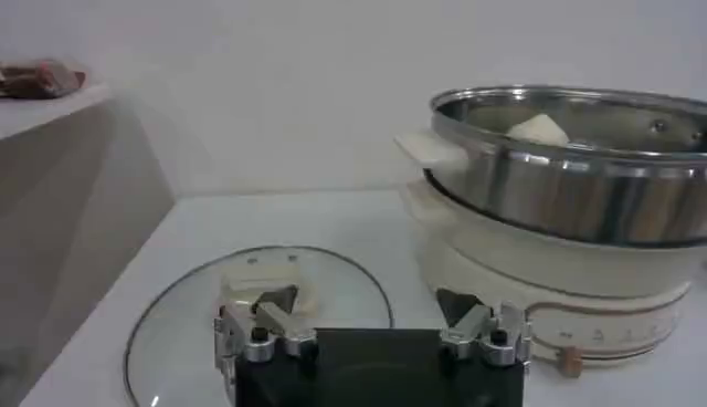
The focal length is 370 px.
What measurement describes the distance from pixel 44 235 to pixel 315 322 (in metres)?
0.677

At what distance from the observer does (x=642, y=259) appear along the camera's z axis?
0.926 feet

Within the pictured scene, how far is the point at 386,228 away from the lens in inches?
23.28

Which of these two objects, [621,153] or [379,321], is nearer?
[621,153]

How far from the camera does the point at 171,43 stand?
1.920 ft

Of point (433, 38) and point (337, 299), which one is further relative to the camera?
point (433, 38)

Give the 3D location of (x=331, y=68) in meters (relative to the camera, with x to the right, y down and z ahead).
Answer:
(-0.033, -0.229, 0.613)

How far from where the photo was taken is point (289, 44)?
23.33 inches

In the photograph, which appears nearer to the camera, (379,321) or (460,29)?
(379,321)

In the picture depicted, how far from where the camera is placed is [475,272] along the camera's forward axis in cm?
36.3

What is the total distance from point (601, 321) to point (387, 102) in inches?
18.05

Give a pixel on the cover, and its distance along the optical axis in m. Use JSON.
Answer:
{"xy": [177, 331], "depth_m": 0.396}

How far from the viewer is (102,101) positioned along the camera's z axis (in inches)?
22.90

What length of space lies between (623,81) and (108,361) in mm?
862

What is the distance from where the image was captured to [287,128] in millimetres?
658

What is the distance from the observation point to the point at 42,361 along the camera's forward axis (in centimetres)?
89.2

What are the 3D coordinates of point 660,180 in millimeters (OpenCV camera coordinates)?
(208, -16, 244)

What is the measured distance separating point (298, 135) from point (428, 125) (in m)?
0.236
